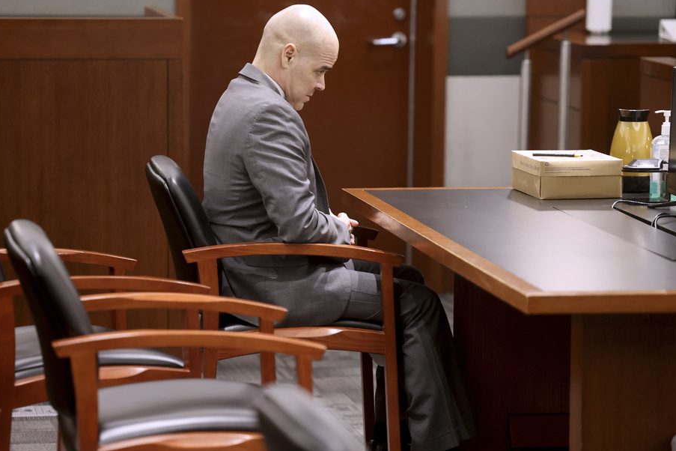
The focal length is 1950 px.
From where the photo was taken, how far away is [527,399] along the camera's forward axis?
17.0 ft

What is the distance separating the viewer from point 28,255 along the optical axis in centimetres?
316

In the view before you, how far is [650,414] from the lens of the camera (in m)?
3.66

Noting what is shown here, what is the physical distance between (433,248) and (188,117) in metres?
5.04

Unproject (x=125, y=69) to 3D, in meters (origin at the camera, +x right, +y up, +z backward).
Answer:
(-0.75, 0.55, -6.89)

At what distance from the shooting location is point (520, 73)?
960 centimetres

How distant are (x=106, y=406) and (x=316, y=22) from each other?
1911 millimetres

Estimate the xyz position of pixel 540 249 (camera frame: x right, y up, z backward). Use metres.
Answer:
(0.41, -0.05, -3.99)

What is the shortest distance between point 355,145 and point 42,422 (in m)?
3.84

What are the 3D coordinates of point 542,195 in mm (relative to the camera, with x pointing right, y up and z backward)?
(551, 82, -5273)

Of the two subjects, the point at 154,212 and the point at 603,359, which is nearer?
the point at 603,359

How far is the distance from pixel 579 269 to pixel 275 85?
165 cm

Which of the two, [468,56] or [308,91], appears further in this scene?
[468,56]

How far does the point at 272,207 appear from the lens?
4.75 m

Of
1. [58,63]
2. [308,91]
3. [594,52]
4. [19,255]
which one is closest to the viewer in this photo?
[19,255]

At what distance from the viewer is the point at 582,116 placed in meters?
8.61

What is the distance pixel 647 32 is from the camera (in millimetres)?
9564

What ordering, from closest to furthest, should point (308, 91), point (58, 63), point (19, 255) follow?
point (19, 255)
point (308, 91)
point (58, 63)

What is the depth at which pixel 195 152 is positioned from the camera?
9301mm

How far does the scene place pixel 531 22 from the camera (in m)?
9.45

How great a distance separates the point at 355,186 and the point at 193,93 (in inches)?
42.0

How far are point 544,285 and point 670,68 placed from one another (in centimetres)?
405

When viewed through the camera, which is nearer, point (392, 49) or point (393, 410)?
point (393, 410)
